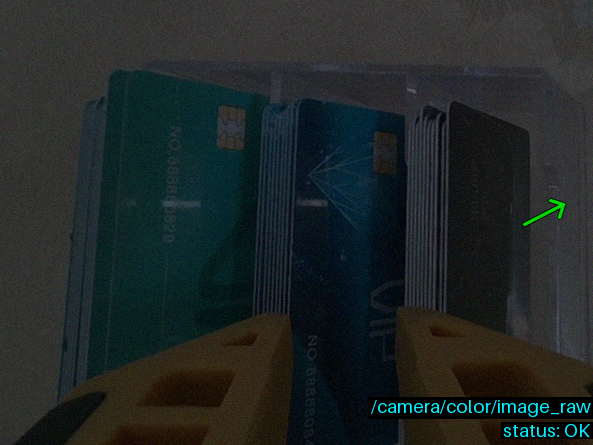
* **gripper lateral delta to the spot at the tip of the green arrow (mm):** right 71
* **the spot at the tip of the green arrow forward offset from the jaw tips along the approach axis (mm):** 64
